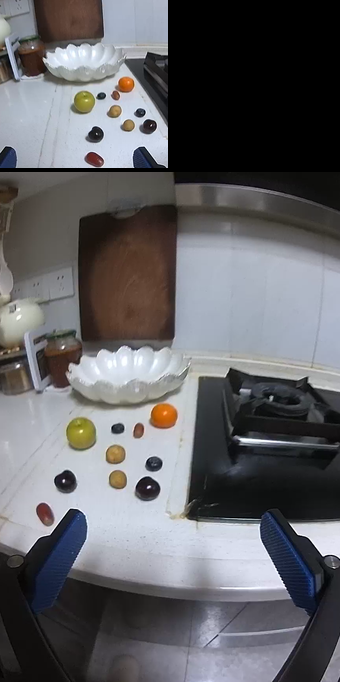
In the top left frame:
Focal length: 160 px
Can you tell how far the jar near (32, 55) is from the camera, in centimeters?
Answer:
Depth: 53.7 cm.
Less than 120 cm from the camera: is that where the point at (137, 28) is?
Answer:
Yes.
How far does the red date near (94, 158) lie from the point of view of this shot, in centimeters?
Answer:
Close to 23.4 cm.
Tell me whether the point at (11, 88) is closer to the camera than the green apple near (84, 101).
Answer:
No.
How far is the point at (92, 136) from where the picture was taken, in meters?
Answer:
0.274 m.
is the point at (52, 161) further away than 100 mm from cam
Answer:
Yes.
